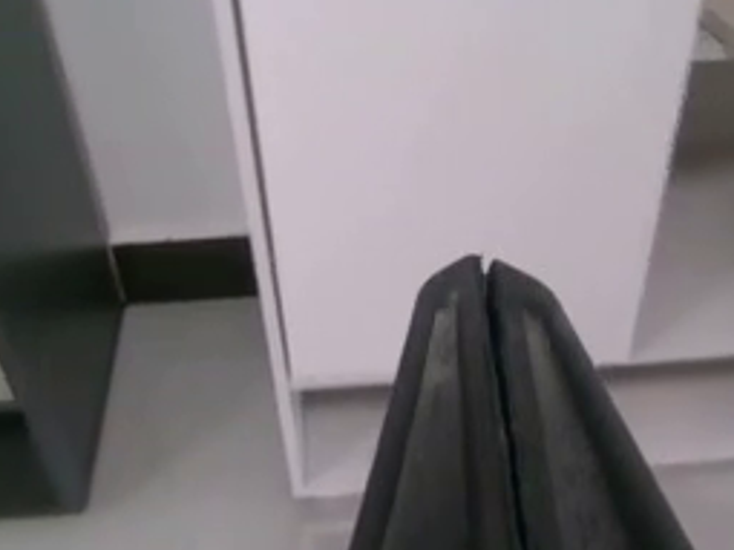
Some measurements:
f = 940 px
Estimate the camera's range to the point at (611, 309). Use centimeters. Roughly 62.4cm from the viewpoint.
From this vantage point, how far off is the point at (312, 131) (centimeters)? Around 52.9cm.
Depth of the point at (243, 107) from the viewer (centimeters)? That's 51.9cm.
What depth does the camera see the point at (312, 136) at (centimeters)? Somewhere near 53.2cm.
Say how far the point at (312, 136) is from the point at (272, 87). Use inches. Approximately 1.4in.
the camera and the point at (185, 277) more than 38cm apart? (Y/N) Y
